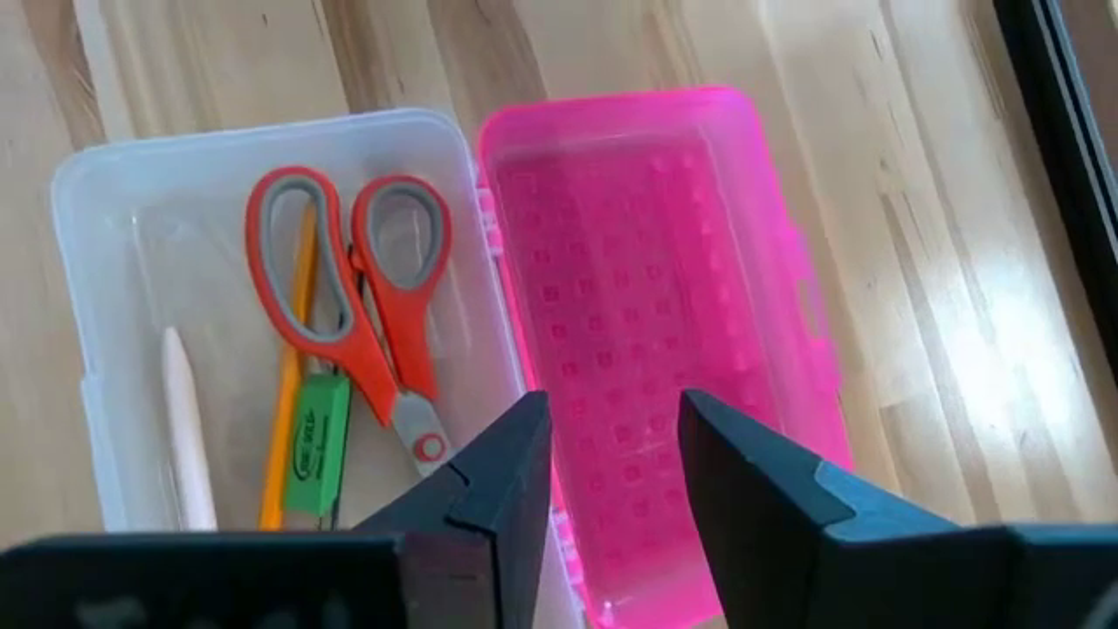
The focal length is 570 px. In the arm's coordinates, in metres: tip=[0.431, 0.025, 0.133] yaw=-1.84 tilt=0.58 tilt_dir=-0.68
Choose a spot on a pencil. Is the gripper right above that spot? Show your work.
Pencil: pixel (294, 376)
Going straight down, the gripper lands at: (509, 413)
Error right in the image: about -0.084 m
Error up in the image: about 0.013 m
Image right, in the arm's axes = (cos(yaw), sin(yaw)) = (cos(-1.84), sin(-1.84)) = (-0.266, -0.964)
Image up, in the arm's axes = (-sin(yaw), cos(yaw)) = (0.964, -0.266)
Move = error right * image right + error up * image up = -0.084 * (-0.266, -0.964) + 0.013 * (0.964, -0.266) = (0.035, 0.078) m
New position = tip + move = (0.431, 0.025) + (0.035, 0.078) = (0.466, 0.103) m
Length of the move = sqrt(0.035^2 + 0.078^2) = 0.085 m
Lined up (within 0.02 m)? 0.085 >= 0.02, so no
